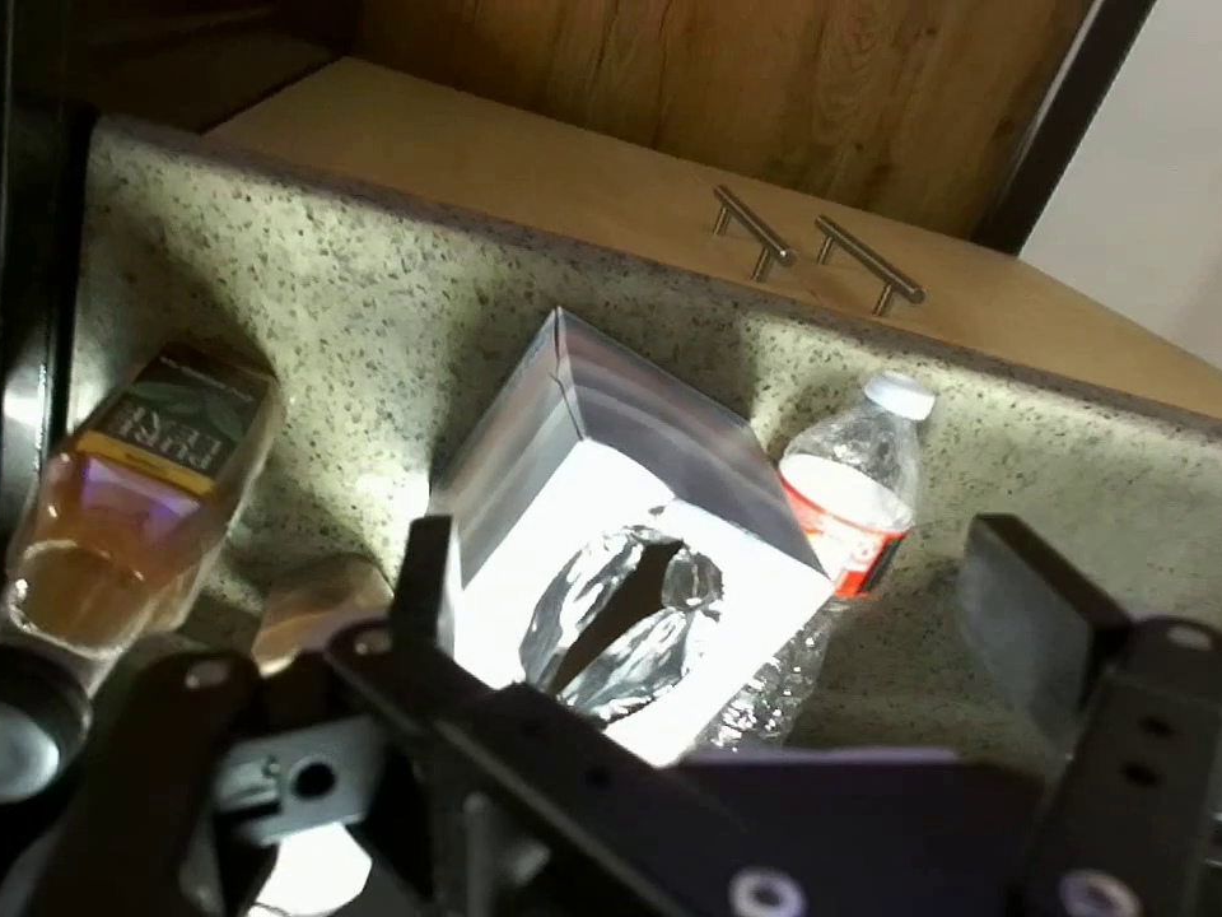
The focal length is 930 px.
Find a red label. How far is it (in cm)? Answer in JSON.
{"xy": [856, 549], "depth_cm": 40.5}
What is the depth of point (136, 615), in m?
0.287
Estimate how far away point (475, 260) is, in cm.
40.3
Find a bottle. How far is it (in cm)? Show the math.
Position in the image: (148, 475)
Edge pixels: (17, 531), (180, 623)
Size in the image = √((180 − 17)² + (623 − 531)²) = 187 px
Actual size ≈ 5.8 cm
Distance from the camera = focal length × actual size ÷ size in the image = 930 × 5.8 ÷ 187 = 28.8 cm
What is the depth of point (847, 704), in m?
0.533
